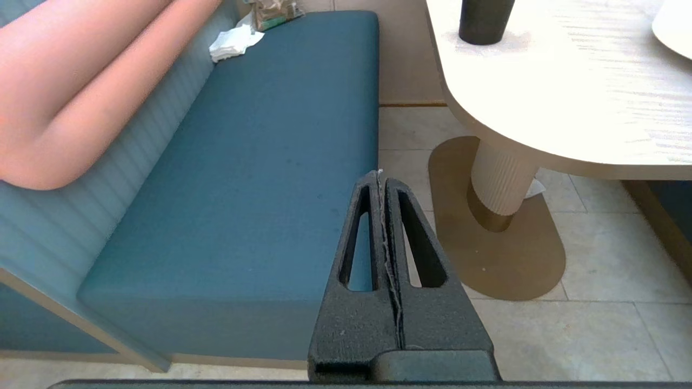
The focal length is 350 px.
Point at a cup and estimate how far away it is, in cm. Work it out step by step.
Position in the image: (484, 20)
Opposite edges: (460, 22), (507, 22)
Apparent size = 507 − 460 = 47 px
Actual size ≈ 6.0 cm
Depth = focal length × actual size / apparent size = 350 × 6.0 / 47 = 44.7 cm
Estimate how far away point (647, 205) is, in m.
1.166
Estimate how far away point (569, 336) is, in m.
0.928
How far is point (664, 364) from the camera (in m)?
0.876
